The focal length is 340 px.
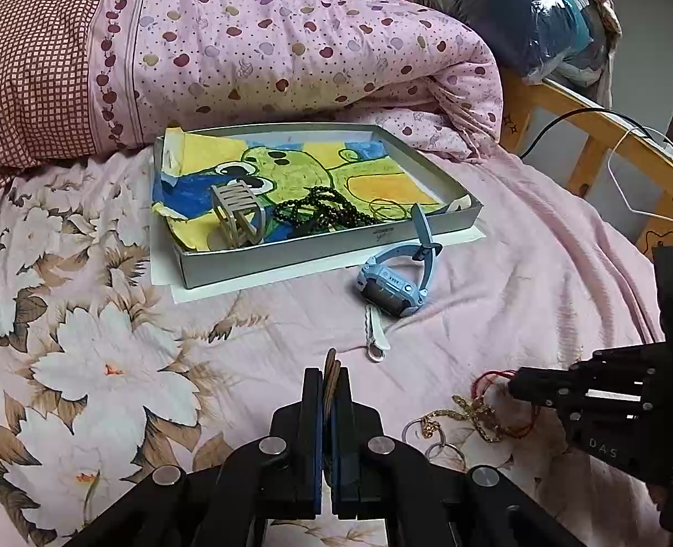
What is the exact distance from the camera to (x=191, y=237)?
0.911 feet

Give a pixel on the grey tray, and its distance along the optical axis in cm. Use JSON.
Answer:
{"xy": [317, 251], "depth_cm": 29.0}

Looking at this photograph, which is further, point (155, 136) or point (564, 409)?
point (155, 136)

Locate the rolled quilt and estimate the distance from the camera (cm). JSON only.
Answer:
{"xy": [264, 46], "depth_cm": 35.6}

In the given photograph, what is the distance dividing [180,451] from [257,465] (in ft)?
0.395

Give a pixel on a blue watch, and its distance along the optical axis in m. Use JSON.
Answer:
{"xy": [397, 278], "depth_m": 0.255}

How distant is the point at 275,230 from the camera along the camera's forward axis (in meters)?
0.322

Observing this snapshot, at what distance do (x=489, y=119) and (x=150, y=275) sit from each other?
589 millimetres

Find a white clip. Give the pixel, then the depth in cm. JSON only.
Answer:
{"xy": [374, 331], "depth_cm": 25.0}

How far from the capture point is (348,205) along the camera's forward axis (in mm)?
362

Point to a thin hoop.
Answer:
[388, 206]

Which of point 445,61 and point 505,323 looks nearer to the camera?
point 505,323

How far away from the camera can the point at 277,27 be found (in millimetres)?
358

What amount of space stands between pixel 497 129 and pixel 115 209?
2.018 ft

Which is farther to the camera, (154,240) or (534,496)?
(154,240)

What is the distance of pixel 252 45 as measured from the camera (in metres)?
0.350

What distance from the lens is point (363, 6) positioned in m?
0.418

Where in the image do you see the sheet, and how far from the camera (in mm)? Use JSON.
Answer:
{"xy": [513, 273], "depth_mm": 342}

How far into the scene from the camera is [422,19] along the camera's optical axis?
41.8 cm

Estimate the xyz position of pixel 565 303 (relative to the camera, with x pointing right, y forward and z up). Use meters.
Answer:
(0.252, 0.311, -0.029)

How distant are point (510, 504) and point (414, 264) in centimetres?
27.5

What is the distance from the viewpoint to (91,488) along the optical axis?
4.68 inches

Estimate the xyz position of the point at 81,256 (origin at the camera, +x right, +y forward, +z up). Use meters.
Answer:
(-0.230, 0.245, 0.019)
